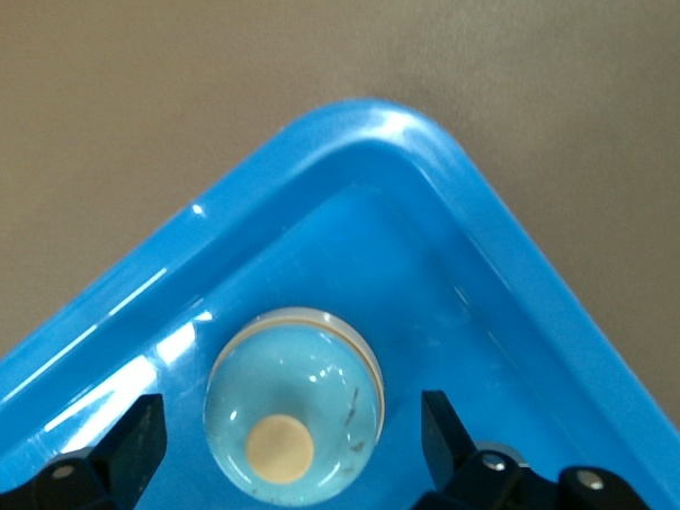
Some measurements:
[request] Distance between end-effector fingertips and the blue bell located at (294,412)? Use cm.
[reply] 3 centimeters
